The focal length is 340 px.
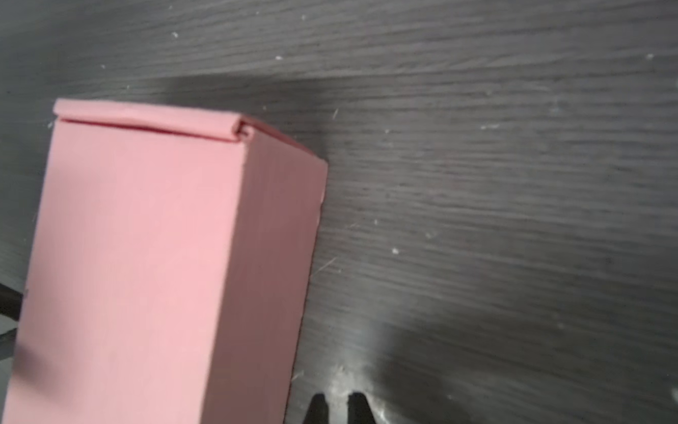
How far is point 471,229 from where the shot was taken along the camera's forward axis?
0.10 metres

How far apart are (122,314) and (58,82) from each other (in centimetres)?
19.1

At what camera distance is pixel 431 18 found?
0.11 m

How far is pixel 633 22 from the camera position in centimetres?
8.7

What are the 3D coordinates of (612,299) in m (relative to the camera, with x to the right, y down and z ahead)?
(0.068, 0.020, 0.085)

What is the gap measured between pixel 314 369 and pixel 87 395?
0.07m

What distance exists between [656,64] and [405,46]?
6.6 centimetres

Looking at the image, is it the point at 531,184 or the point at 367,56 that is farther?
the point at 367,56

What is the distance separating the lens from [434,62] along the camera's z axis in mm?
110

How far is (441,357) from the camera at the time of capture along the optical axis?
102 mm

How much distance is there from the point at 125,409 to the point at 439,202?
4.35 inches

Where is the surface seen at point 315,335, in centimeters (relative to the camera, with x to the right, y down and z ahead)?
(-0.9, 4.1, 12.2)

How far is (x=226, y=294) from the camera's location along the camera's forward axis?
9.1 centimetres

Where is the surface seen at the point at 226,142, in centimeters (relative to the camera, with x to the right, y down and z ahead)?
(-3.1, -1.8, 9.3)

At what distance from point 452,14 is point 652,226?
3.06 inches

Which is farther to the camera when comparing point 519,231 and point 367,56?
point 367,56

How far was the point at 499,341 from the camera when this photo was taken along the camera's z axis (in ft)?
0.31

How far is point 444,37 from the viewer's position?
109mm

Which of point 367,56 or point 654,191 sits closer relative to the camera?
point 654,191

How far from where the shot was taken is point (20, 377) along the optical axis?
0.429ft

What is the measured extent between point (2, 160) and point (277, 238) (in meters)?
0.27
